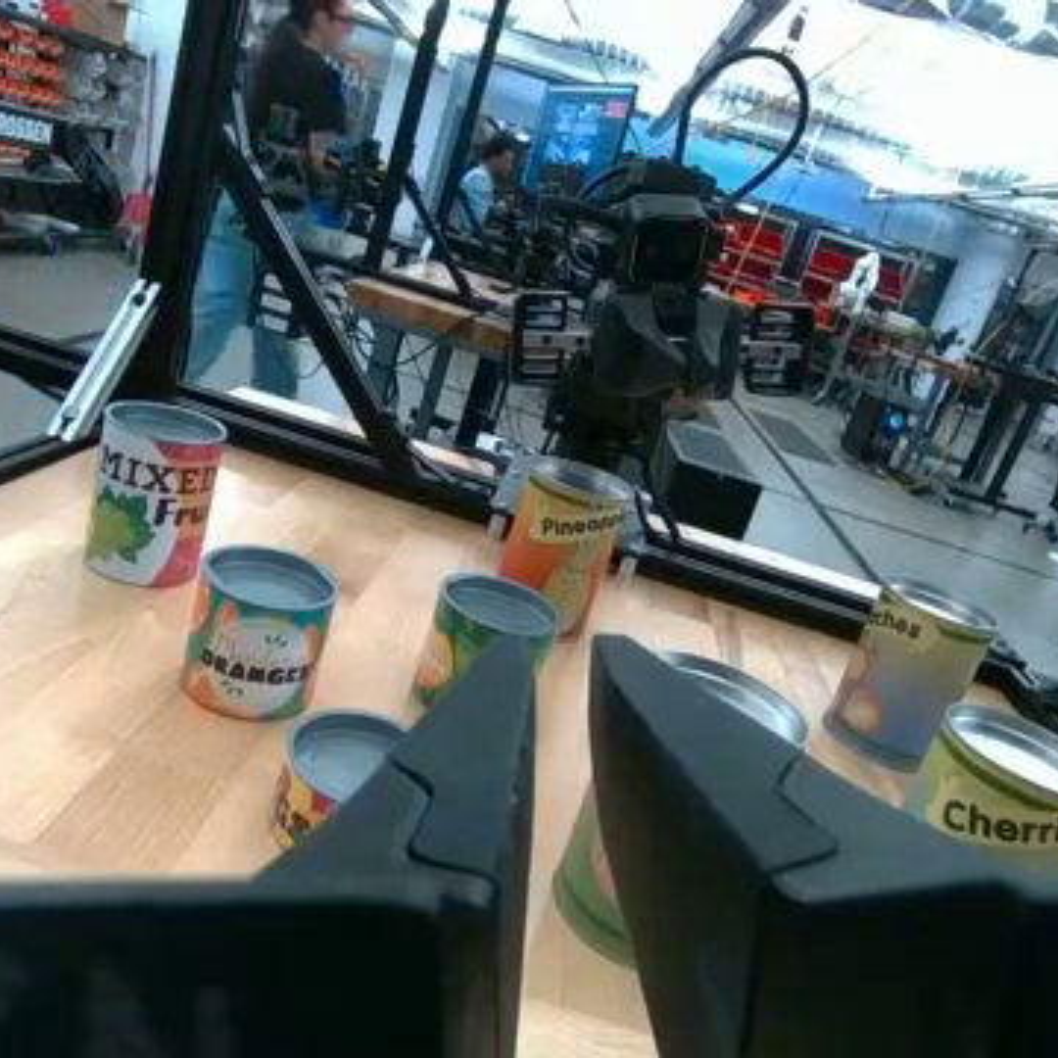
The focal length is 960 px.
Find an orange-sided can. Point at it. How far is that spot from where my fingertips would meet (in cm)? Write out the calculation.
Where the fingertips would meet: pixel (576, 690), depth ≈ 10.9 cm
Orange-sided can: pixel (577, 501), depth ≈ 56.9 cm
Forward = object depth − fingertip depth = 56.9 − 10.9 = 46.0 cm
Right of the fingertips ≈ 4.5 cm
Down from the fingertips ≈ -3.4 cm
Distance = √(forward² + right² + down²) = √(46.0² + 4.5² + (-3.4)²) = 46.3 cm
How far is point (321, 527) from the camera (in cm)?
66.3
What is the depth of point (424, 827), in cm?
6.3
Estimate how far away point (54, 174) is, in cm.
92.7
